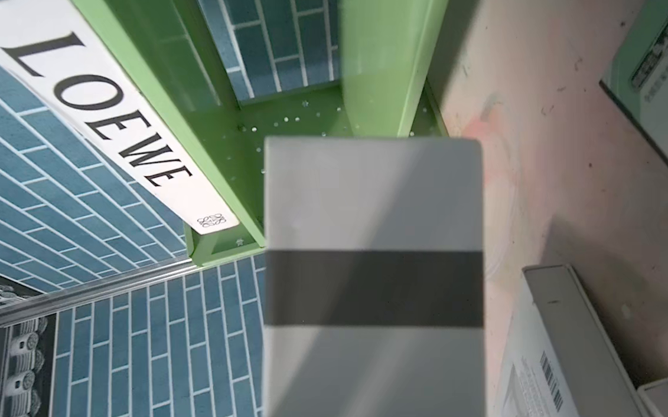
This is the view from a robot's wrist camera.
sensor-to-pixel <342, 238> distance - 7.8 centimetres
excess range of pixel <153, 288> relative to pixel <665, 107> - 80.9 centimetres
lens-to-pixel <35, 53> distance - 17.8 centimetres
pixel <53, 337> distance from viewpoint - 95.3 centimetres
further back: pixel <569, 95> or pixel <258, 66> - pixel <258, 66>
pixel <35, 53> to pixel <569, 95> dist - 32.3 centimetres
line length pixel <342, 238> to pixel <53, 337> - 110.4 centimetres
